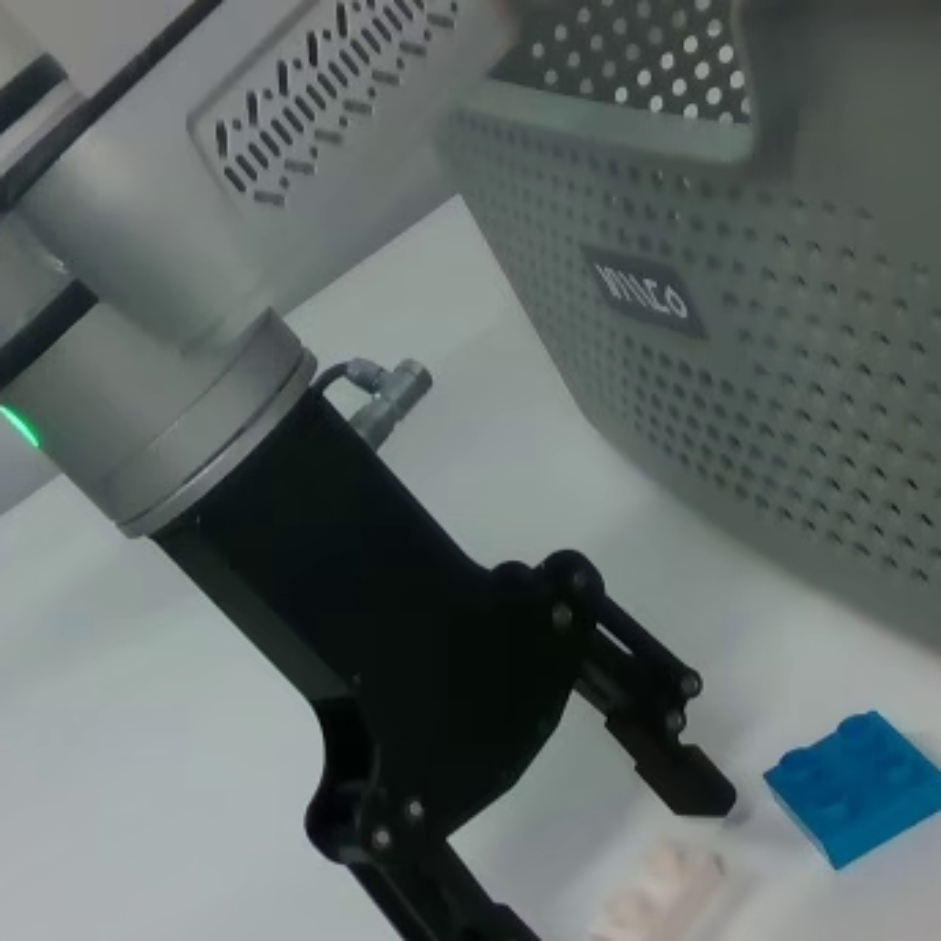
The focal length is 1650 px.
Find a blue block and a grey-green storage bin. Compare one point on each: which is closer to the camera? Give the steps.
Blue block: pixel (854, 789), depth: about 38.3 cm
Grey-green storage bin: pixel (805, 187), depth: about 30.5 cm
Compare the depths: 30.5 < 38.3
Closer to the camera: grey-green storage bin
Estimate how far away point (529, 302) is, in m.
0.525
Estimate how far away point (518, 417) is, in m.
0.621
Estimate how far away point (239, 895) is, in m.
0.488
